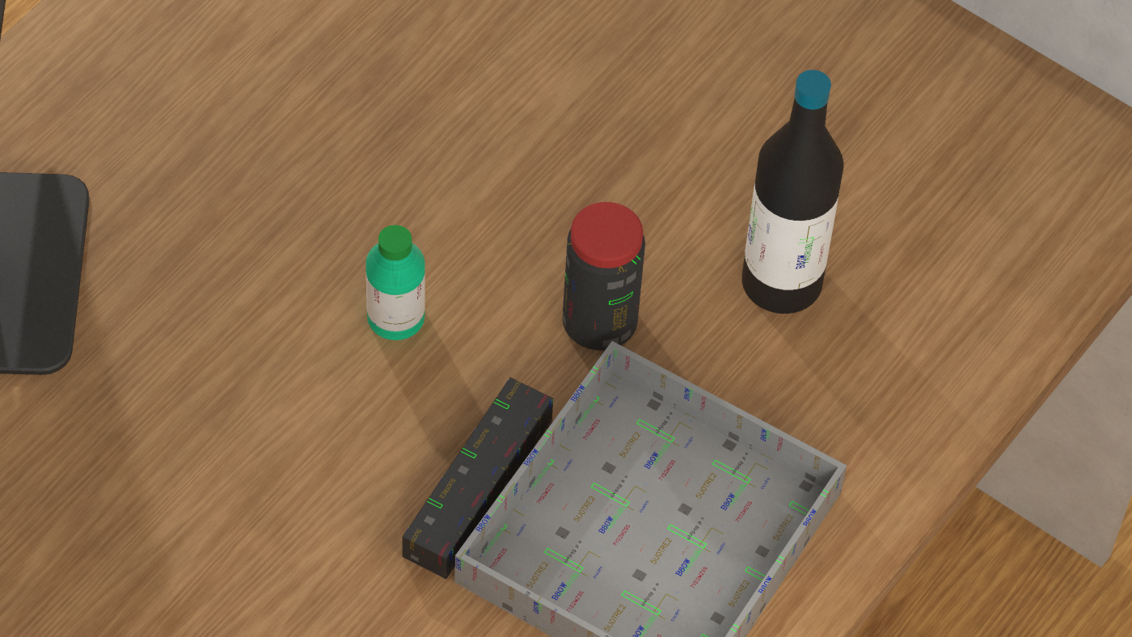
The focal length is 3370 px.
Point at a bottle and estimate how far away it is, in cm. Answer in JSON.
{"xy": [794, 204], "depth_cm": 297.3}
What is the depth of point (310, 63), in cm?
325.9
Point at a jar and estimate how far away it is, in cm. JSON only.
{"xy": [603, 276], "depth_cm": 298.0}
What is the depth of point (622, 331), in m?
3.06
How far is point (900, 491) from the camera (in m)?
3.02
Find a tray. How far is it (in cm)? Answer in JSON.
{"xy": [648, 512], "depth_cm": 299.2}
